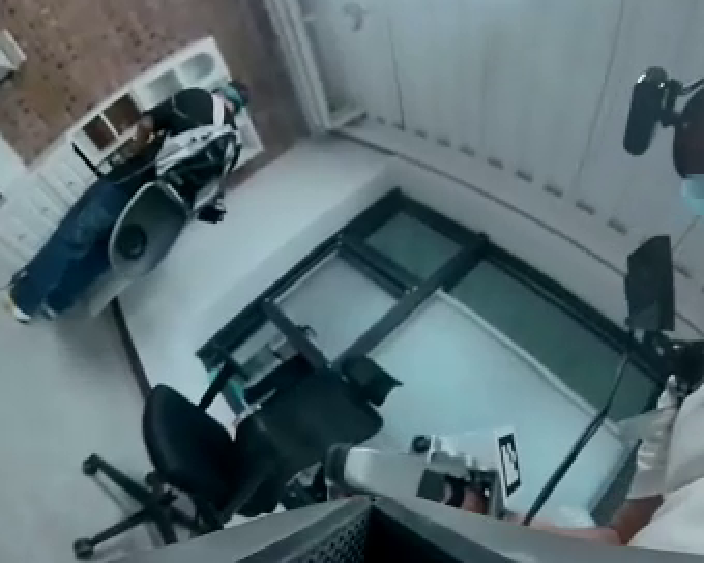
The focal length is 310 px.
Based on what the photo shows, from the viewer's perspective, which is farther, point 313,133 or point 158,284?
point 313,133

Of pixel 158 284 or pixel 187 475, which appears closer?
pixel 187 475

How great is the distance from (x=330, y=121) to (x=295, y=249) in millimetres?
1236

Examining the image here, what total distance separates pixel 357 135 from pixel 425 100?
744mm

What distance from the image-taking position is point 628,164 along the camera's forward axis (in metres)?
1.308

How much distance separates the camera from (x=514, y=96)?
1638 mm

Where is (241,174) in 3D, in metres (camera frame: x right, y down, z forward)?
(-1.008, -1.001, 2.820)

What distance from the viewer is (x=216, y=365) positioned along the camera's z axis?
216.2 cm

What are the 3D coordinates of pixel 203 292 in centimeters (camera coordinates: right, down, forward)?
(-105.7, 5.6, 213.9)

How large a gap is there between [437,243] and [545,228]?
86.7 centimetres

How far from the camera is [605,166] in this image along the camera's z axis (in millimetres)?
1432

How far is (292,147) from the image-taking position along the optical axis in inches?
119.10

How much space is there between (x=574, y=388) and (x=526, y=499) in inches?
28.98

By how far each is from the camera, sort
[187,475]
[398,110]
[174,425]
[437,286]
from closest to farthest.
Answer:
[187,475] → [174,425] → [437,286] → [398,110]

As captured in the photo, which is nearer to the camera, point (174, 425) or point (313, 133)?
point (174, 425)

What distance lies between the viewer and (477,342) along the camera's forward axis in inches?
70.36

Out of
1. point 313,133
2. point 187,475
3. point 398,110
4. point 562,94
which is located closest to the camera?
point 187,475

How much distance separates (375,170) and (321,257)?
0.822m

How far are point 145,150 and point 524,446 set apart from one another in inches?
94.36

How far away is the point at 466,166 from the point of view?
2.177 m

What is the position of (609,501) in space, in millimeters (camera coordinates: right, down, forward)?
(1321, 1051, 1040)

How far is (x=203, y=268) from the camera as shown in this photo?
7.512 ft

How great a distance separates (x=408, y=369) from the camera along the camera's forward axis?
5.877 ft
